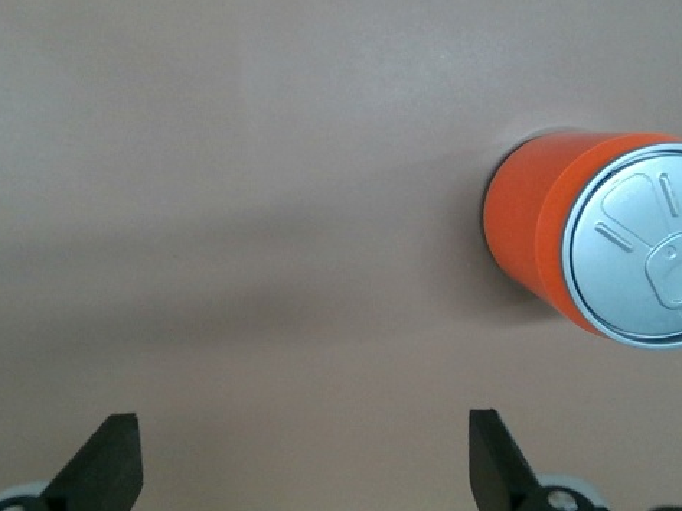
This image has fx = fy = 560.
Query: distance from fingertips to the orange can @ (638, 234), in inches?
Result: approximately 14.3 in
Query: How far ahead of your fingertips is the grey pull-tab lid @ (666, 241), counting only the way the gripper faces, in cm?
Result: approximately 26.9 cm
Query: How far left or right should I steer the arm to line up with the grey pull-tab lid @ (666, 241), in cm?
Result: right by 26.6 cm
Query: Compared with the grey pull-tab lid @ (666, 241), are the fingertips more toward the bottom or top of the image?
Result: bottom
